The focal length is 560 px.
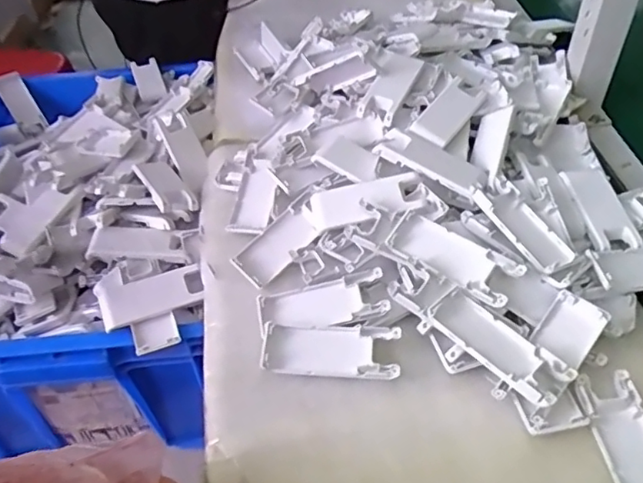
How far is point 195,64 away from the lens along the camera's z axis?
0.844 m

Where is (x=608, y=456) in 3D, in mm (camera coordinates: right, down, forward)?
(190, 142, 373)

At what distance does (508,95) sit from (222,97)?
14.28 inches

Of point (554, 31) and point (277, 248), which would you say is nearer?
point (277, 248)

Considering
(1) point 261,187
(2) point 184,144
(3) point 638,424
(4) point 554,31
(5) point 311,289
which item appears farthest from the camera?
(4) point 554,31

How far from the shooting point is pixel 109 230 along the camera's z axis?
22.56 inches

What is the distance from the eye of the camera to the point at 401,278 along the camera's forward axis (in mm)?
478

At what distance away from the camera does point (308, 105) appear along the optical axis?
0.632m

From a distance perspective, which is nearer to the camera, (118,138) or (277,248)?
(277,248)

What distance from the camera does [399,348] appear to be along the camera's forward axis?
434mm

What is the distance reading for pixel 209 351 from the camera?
0.449m

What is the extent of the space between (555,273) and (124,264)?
395 millimetres

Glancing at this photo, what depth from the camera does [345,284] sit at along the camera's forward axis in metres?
0.467

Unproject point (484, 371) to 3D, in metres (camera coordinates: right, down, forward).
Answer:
(0.122, 0.097, 0.421)

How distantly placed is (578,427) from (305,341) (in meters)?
0.203

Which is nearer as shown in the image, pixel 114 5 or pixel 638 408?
pixel 638 408

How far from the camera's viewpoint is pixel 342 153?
1.794 feet

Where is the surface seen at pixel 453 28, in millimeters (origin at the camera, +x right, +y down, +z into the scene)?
(172, -278, 735)

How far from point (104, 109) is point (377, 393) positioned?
1.845ft

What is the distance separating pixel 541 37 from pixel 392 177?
1.312ft

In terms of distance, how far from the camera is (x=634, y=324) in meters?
0.442

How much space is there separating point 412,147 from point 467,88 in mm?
107

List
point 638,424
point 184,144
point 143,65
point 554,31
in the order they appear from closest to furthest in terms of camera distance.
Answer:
1. point 638,424
2. point 184,144
3. point 554,31
4. point 143,65
